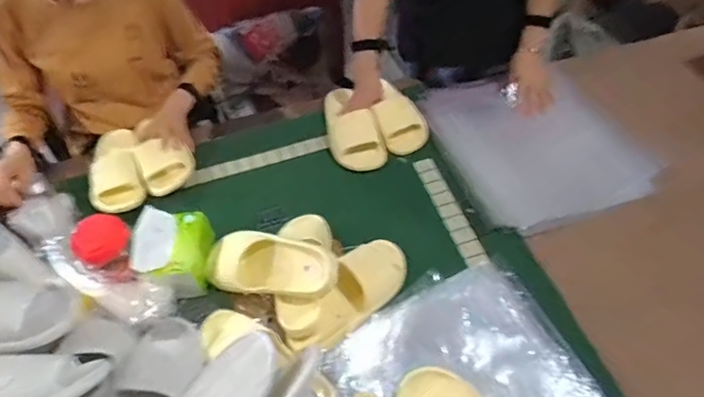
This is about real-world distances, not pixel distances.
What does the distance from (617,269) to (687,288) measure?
4.98 inches

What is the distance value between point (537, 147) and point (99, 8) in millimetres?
950

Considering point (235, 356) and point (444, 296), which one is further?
point (444, 296)

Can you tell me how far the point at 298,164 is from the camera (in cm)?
100.3

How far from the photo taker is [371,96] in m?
1.025

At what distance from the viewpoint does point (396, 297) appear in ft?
2.622

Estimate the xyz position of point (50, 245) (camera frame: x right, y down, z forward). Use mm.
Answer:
(-530, 82, 857)

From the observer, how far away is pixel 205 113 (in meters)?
1.354

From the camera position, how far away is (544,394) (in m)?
0.678

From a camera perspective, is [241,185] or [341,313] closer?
[341,313]

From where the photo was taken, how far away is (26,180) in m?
0.940

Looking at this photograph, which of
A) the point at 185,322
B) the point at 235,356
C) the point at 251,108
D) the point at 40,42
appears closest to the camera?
the point at 235,356

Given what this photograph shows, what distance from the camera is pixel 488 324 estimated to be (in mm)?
738

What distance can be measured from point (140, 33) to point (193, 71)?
0.492ft

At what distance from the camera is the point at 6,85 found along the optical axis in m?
1.033

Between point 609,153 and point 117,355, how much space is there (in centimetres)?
90.6

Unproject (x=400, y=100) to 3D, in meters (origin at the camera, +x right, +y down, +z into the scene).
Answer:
(0.100, -0.204, 1.014)

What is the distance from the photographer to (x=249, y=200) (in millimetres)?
1023

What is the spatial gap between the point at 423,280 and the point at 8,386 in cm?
58.1

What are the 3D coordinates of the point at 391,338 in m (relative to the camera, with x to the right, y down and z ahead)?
(0.060, 0.214, 0.748)

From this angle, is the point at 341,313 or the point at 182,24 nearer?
the point at 341,313

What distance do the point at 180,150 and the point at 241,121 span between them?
144 millimetres

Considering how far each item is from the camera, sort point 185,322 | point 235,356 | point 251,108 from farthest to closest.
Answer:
point 251,108 → point 185,322 → point 235,356
